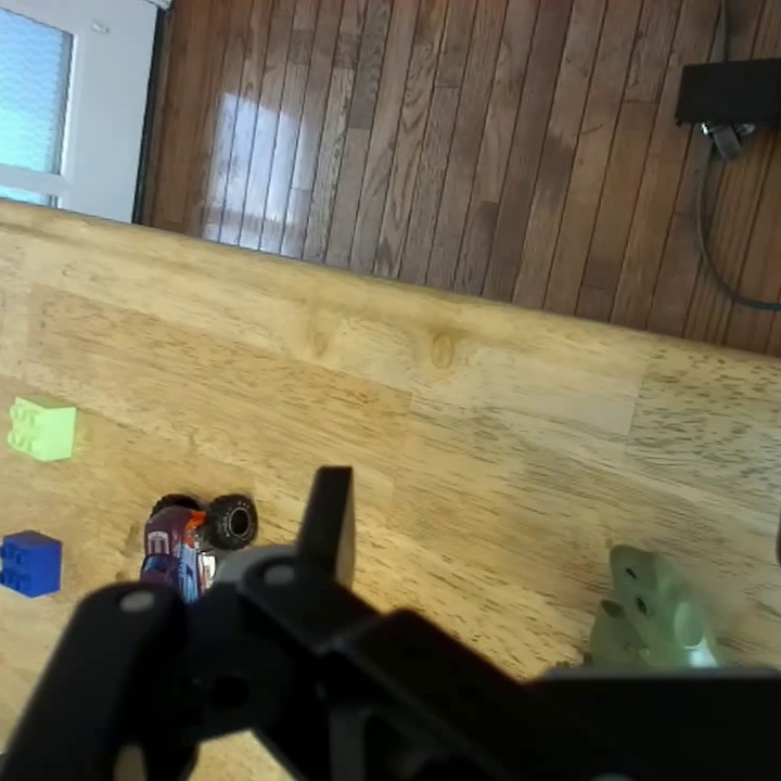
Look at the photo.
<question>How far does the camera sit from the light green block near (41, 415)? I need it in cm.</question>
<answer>Depth: 46.5 centimeters.</answer>
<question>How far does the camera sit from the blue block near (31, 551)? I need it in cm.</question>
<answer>Depth: 48.0 centimeters.</answer>
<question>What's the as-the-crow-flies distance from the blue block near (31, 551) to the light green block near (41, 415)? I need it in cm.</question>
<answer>That's roughly 8.4 centimeters.</answer>
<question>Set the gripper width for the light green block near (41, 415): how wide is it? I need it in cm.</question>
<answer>Close to 3.6 centimeters.</answer>
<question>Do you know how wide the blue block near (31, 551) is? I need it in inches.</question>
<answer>Close to 1.4 inches.</answer>
